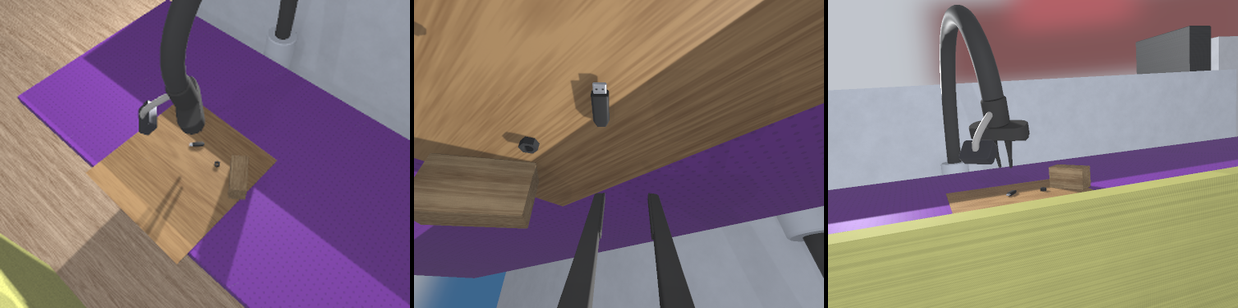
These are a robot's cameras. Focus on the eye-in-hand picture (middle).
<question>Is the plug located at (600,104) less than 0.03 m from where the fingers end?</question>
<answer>no</answer>
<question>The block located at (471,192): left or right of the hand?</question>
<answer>left</answer>
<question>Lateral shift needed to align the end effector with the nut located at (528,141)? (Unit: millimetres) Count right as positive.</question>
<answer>-75</answer>
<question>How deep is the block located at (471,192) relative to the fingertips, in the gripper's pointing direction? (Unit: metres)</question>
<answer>0.035</answer>
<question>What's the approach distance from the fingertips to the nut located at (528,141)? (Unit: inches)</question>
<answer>2.2</answer>
